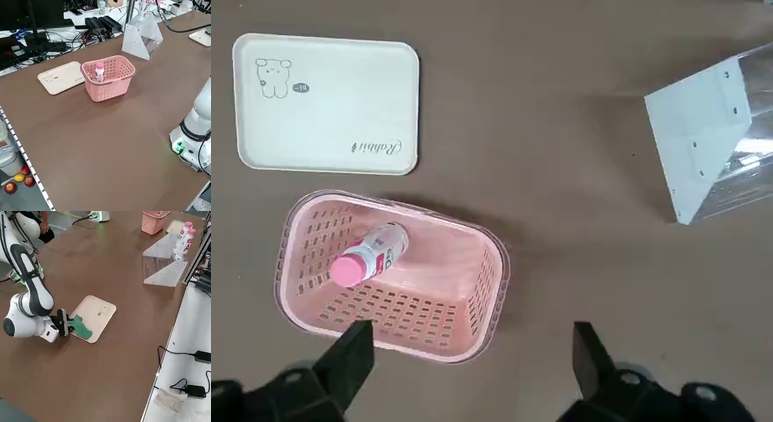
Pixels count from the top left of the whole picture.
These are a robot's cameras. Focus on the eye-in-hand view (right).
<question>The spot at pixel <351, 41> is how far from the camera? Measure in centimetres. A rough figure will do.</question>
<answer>Approx. 56 cm.</answer>
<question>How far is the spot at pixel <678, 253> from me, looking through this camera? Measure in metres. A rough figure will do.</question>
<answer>Approx. 0.63 m.</answer>
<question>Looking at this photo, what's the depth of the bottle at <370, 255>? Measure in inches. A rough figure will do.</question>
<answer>Approx. 17 in.</answer>
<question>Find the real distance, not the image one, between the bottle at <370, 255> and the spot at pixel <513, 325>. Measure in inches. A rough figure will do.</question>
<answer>Approx. 13 in.</answer>
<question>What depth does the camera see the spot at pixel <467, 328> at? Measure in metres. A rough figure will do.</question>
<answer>Approx. 0.52 m.</answer>
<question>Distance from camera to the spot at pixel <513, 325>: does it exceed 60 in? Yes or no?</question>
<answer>No.</answer>
